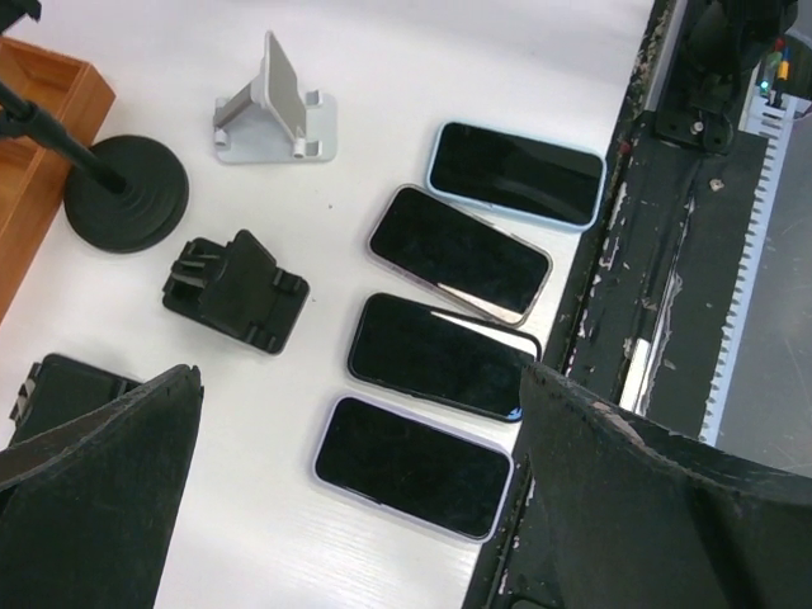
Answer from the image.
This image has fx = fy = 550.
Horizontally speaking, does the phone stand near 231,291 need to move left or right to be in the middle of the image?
right
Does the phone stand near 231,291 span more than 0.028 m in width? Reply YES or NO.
YES
